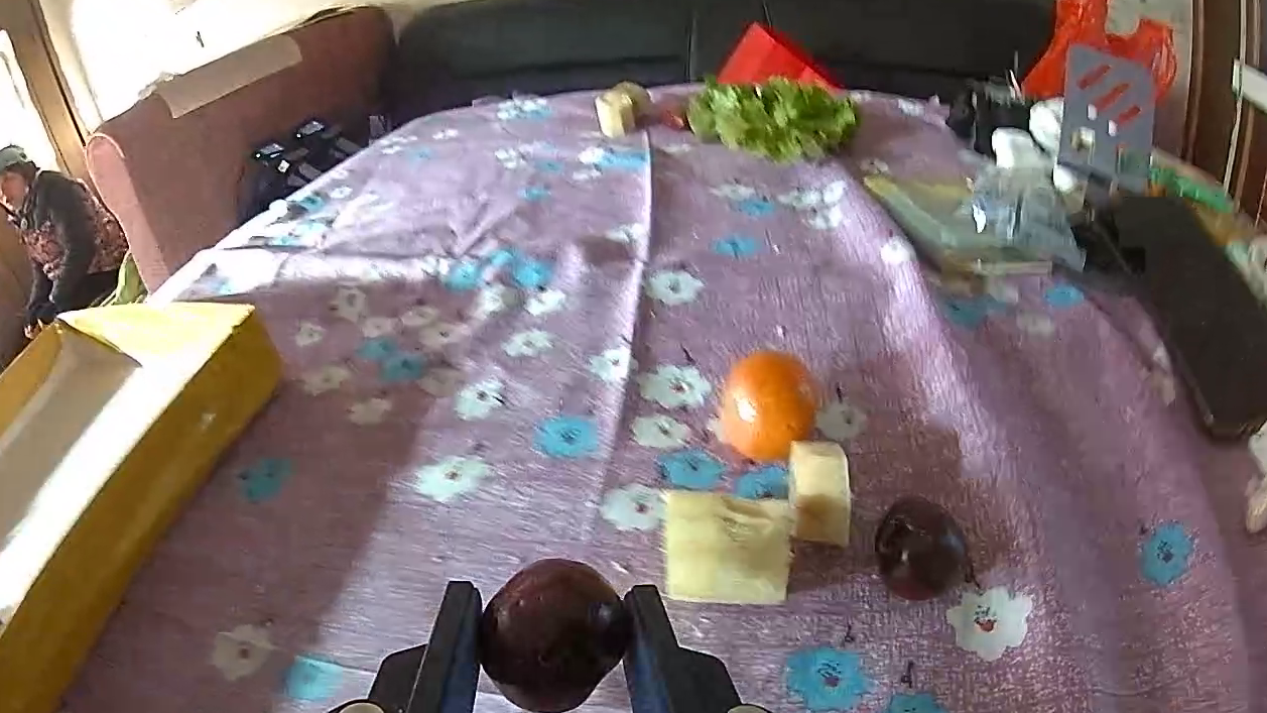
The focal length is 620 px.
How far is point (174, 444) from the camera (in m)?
0.228
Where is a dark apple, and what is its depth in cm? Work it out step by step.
Location: (556, 629)
Endpoints: (499, 688), (606, 580)
Size in the image = sqrt((606 - 499)**2 + (688 - 580)**2) = 152 px
Physical size ~ 2.8 cm
Distance = focal length * physical size / size in the image = 620 * 2.8 / 152 = 11.4 cm
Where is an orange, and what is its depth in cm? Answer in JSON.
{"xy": [769, 393], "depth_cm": 17.8}
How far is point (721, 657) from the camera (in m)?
0.153
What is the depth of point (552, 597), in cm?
10.8
